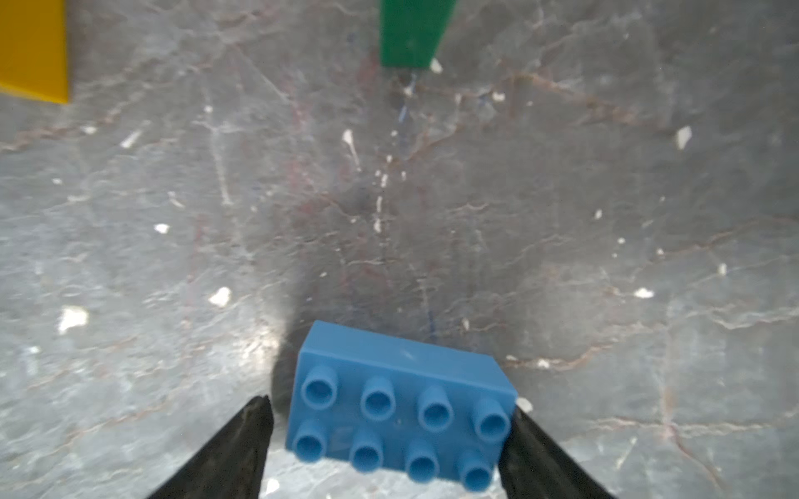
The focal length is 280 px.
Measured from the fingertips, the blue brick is 0.02 m away.
